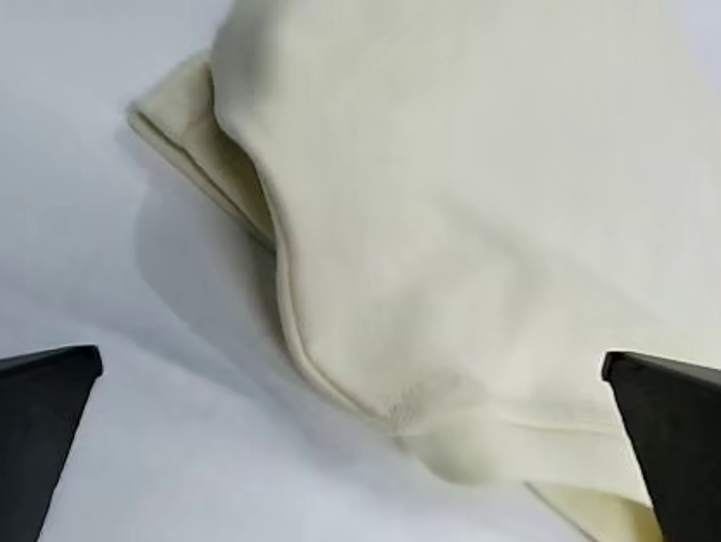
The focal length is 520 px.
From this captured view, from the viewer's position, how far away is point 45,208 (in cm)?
12.2

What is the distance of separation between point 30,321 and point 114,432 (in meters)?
0.030

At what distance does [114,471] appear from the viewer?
0.113 metres

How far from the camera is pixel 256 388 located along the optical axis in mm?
132

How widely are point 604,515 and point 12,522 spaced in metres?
0.170

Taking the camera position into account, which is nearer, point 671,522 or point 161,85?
point 671,522

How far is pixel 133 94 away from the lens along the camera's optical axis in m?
0.138

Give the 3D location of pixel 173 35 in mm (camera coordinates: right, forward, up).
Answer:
(-50, 147, 62)

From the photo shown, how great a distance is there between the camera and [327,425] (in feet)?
0.454

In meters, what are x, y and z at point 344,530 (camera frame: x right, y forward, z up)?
(-0.004, 0.134, -0.069)

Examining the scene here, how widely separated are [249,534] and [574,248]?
0.141 metres

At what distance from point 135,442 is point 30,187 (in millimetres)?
63

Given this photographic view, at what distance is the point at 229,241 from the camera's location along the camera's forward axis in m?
0.139

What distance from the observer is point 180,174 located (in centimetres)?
13.9

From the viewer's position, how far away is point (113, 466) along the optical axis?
4.43 inches

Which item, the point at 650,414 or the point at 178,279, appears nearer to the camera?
the point at 650,414

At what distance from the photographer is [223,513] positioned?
0.121 metres

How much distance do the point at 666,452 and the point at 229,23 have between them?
0.462 feet

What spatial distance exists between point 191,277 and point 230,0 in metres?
0.081

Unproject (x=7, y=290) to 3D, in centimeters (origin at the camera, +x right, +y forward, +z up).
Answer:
(-7.6, 11.4, -0.4)

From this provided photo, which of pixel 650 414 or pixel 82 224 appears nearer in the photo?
pixel 650 414
